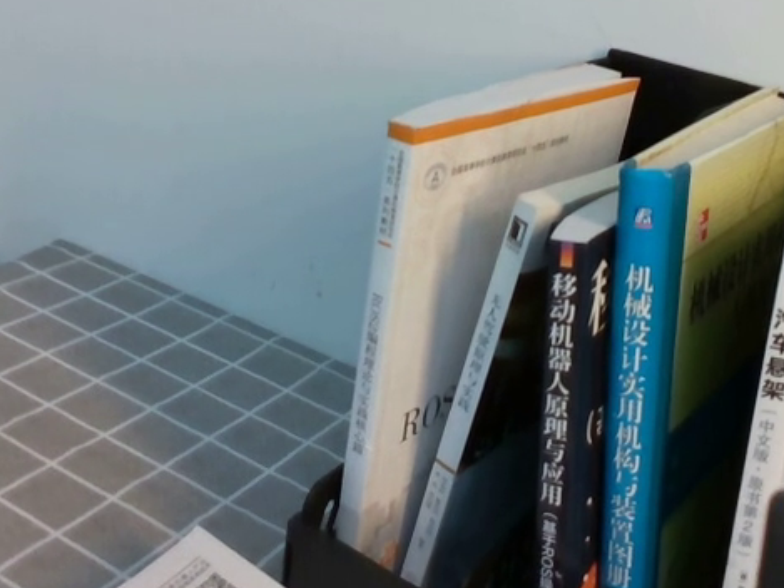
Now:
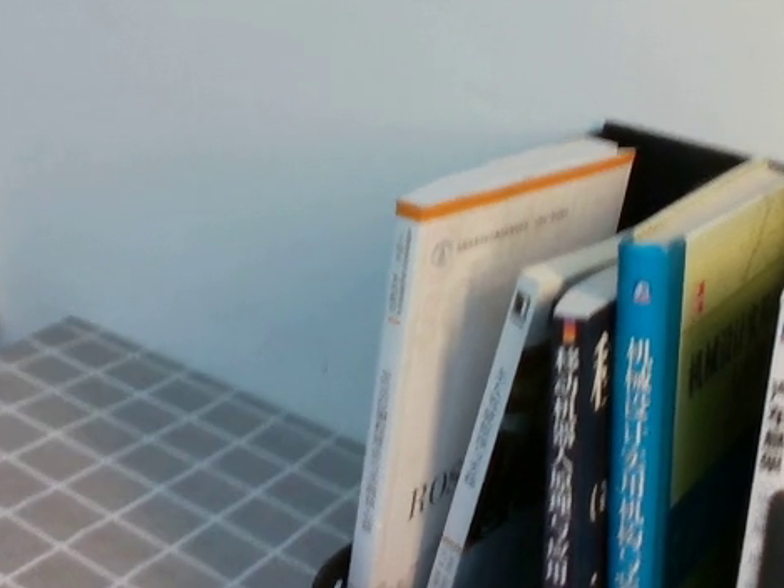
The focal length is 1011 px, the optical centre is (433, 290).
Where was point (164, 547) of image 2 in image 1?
[157, 465]
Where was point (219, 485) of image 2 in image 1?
[213, 406]
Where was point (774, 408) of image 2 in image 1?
[779, 335]
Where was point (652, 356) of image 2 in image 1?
[653, 283]
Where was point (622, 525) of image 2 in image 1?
[619, 449]
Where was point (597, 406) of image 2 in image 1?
[595, 332]
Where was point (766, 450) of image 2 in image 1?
[769, 376]
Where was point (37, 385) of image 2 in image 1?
[27, 306]
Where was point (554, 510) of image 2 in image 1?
[549, 434]
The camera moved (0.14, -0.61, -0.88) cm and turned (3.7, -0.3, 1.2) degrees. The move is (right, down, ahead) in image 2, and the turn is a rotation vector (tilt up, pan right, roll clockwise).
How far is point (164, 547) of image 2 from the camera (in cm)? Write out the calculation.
In image 1: (157, 465)
Lens distortion: small
Without the rotation = (157, 465) rotated by (-3.7, 0.3, -1.2) degrees = (163, 539)
Parallax in y = 539 − 547 = -8 px, too small to triangulate
Depth ≈ 61.6 cm
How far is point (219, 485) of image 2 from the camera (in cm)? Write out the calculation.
In image 1: (213, 406)
Lens distortion: small
Without the rotation = (213, 406) rotated by (-3.7, 0.3, -1.2) degrees = (220, 477)
Parallax in y = 477 − 485 = -8 px, too small to triangulate
Depth ≈ 68.2 cm
